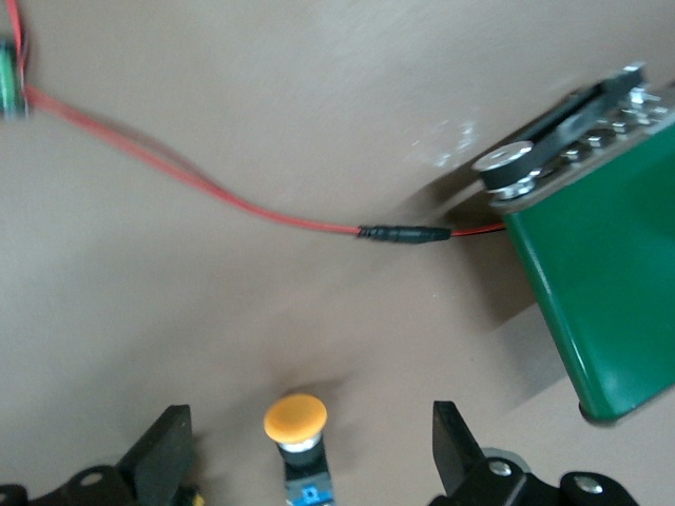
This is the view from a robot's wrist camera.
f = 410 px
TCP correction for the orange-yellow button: 17 mm left, 44 mm down
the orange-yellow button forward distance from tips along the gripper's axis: 81 mm
